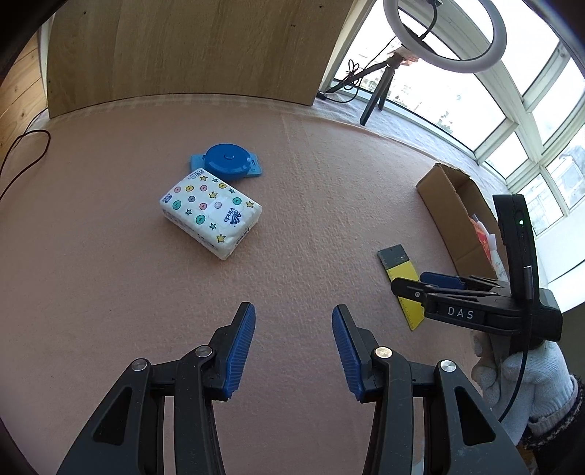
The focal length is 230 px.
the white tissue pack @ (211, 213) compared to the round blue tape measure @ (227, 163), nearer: white tissue pack
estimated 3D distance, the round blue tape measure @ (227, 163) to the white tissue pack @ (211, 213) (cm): 7
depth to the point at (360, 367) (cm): 7
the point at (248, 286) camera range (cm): 18
